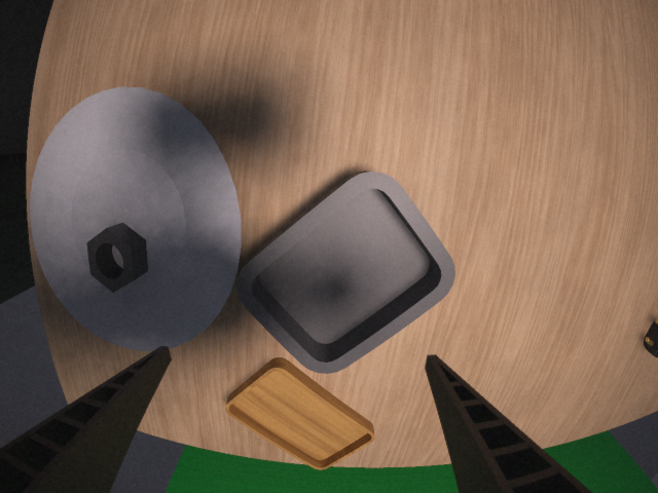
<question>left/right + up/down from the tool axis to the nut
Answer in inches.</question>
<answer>left 4.7, then up 0.2</answer>
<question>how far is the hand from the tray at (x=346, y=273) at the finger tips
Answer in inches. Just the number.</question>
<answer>3.2</answer>
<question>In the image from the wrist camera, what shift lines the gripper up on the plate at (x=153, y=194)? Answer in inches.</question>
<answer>left 3.3, then up 1.6</answer>
